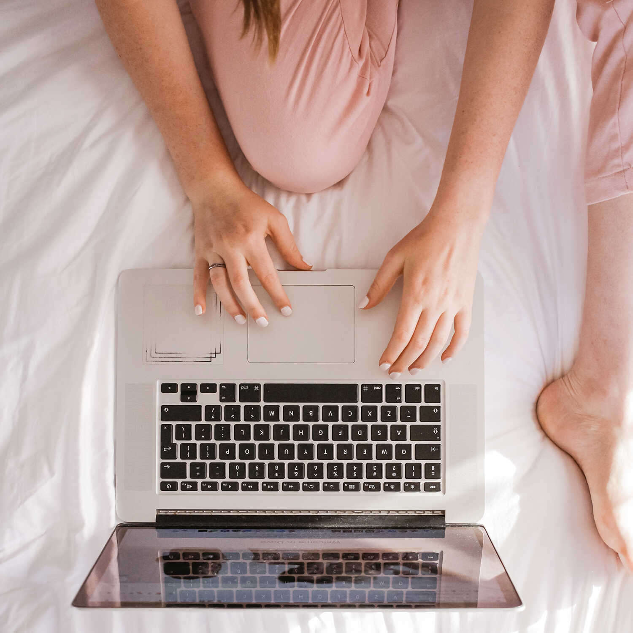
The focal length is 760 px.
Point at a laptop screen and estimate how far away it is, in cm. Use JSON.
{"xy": [297, 568], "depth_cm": 70.1}
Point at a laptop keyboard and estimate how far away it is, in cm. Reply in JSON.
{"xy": [298, 436], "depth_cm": 74.1}
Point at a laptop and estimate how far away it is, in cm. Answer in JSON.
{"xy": [291, 459], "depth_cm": 74.0}
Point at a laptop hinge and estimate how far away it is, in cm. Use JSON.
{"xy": [302, 520], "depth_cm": 74.1}
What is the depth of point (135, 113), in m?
0.797
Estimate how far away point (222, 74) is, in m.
0.760
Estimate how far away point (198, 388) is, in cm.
74.2
